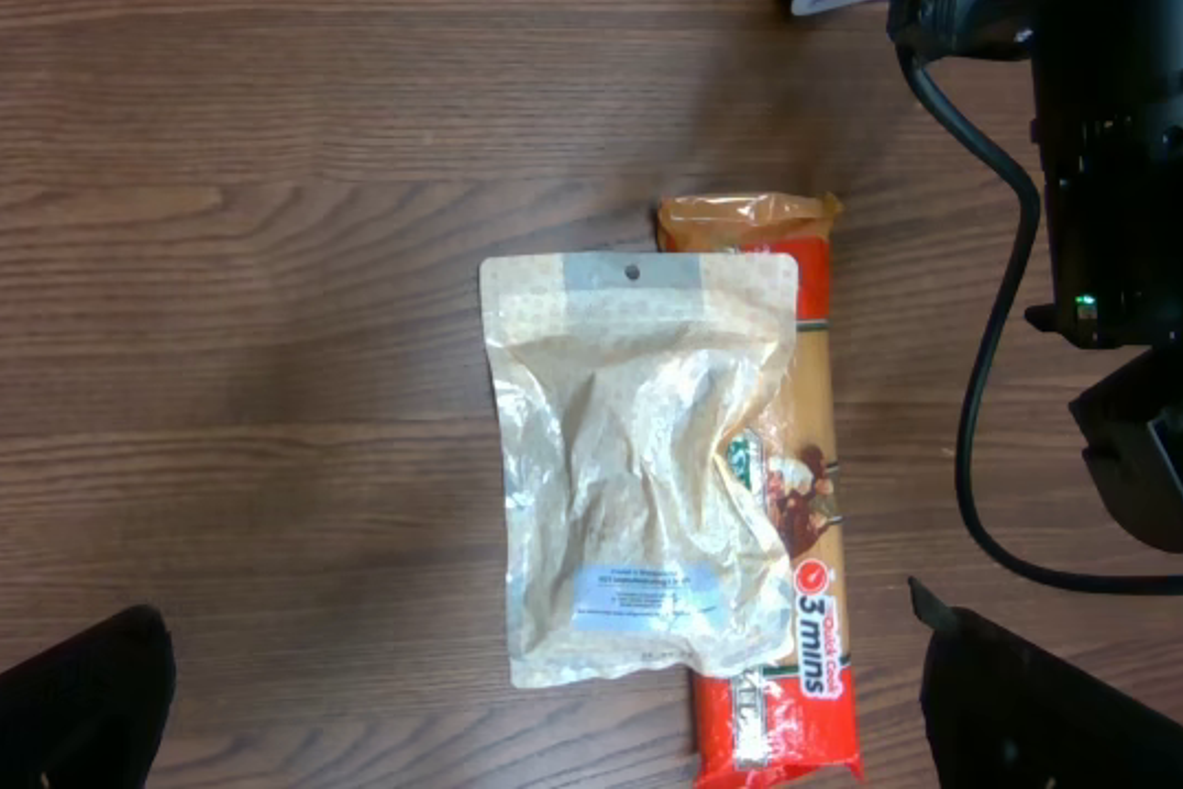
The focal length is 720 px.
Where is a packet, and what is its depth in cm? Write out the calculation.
Position in the image: (638, 339)
Edge pixels: (637, 256), (661, 667)
Size in the image = √((661 - 637)² + (667 - 256)²) = 412 px
Real size ≈ 21.8 cm
Distance = focal length · real size / size in the image = 720 · 21.8 / 412 = 38.1 cm
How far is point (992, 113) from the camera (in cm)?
41.4
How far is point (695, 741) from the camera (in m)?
0.404
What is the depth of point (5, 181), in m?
0.353
